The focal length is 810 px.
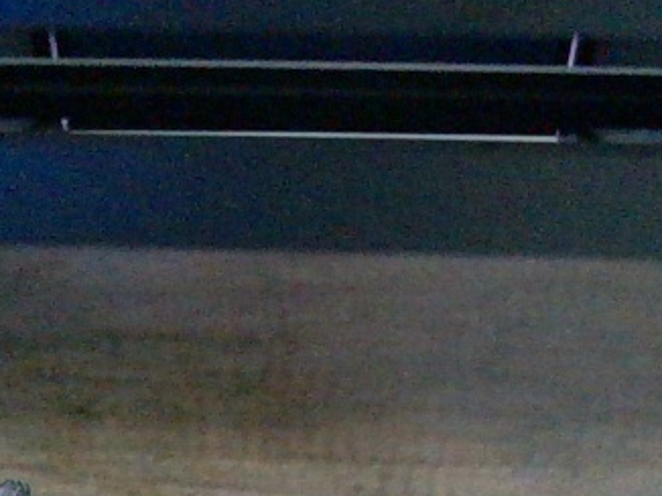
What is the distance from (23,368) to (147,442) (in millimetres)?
43

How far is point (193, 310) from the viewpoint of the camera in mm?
227

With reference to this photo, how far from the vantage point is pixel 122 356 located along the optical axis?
0.760 feet

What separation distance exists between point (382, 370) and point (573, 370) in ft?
0.18

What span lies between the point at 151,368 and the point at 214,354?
2.0cm

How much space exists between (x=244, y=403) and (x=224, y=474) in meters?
0.03

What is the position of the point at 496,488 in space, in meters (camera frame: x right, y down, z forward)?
(0.050, 0.073, 0.243)

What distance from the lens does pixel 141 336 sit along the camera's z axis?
230mm

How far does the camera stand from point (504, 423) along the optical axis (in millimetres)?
235

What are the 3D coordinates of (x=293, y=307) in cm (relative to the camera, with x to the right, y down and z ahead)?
(-1.1, 1.7, 22.6)

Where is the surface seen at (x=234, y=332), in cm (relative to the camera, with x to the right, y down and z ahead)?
(-2.8, 2.4, 22.9)

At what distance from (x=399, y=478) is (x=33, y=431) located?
0.371 ft

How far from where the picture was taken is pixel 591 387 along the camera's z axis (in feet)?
0.76

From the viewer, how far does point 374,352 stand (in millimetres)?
230

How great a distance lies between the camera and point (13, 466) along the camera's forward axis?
24.4cm

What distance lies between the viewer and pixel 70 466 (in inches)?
9.59

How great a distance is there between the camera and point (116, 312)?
0.23m
